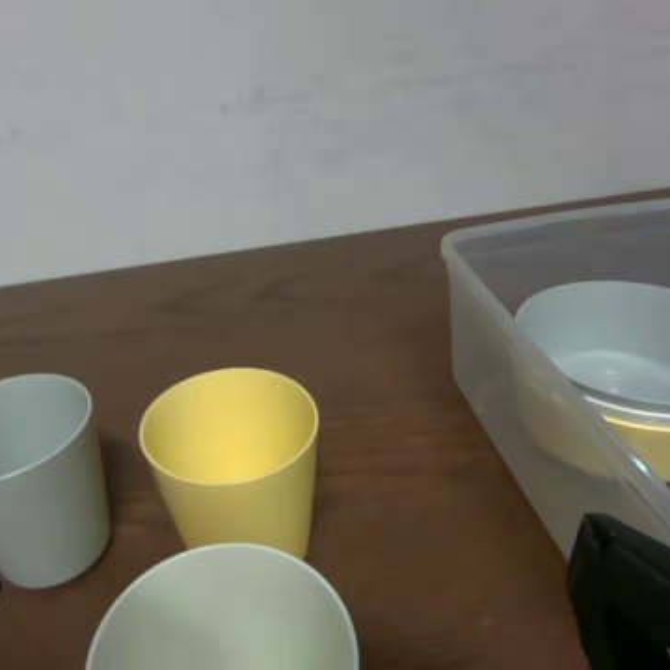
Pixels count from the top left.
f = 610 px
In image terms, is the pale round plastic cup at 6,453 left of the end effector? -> Yep
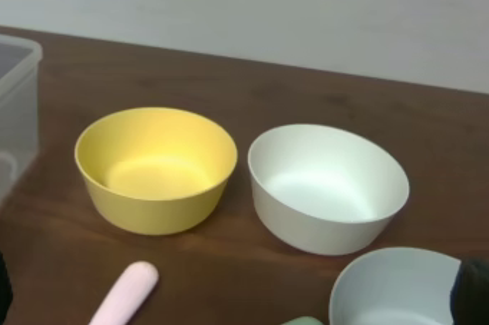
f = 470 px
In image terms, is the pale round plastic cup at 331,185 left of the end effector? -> Nope
